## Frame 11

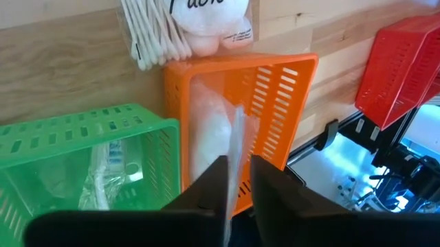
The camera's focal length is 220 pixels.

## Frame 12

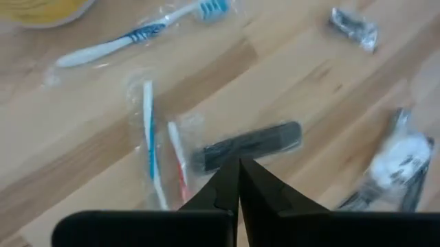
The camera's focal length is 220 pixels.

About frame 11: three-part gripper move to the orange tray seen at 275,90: 1.5 inches right, 0.7 inches up, 4.0 inches forward
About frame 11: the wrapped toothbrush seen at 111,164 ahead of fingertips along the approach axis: 1.6 inches
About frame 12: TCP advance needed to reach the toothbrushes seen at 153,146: 3.6 inches
